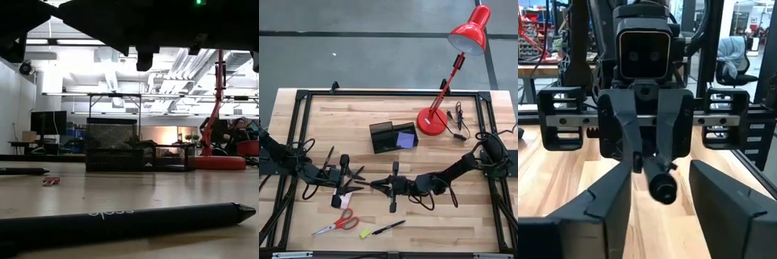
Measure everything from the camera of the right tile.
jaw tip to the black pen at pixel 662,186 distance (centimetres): 0.7
